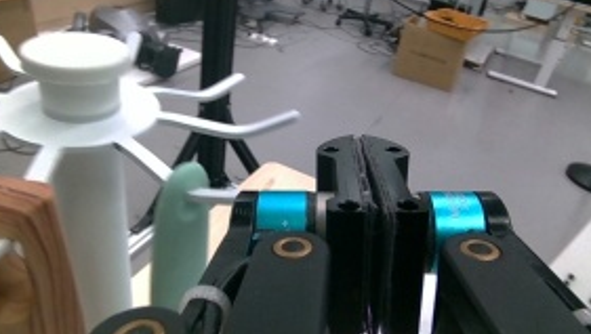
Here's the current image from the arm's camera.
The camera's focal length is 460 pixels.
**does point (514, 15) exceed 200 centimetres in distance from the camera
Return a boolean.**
True

